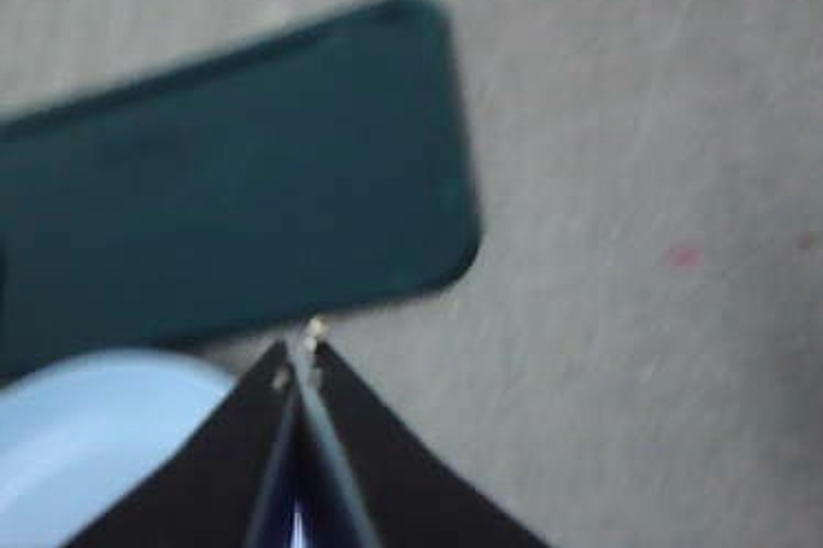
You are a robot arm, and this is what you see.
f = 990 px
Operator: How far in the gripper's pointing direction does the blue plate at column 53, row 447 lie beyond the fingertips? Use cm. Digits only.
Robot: 21.3
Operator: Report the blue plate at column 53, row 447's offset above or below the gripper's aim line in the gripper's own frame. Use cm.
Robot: down by 16.3
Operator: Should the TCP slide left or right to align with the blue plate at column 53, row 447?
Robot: left
